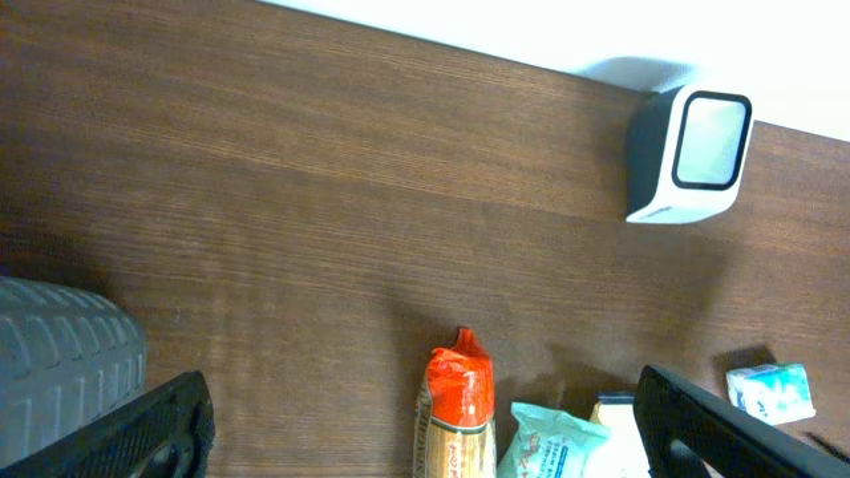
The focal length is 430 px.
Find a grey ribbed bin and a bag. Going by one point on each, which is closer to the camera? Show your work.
Grey ribbed bin: at (72, 340), depth ≈ 23.1 cm
Bag: at (456, 404), depth ≈ 33.2 cm
Depths: 23.1 < 33.2
Closer: grey ribbed bin
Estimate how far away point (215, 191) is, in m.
0.367
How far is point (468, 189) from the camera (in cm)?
41.7
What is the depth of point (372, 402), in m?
0.375
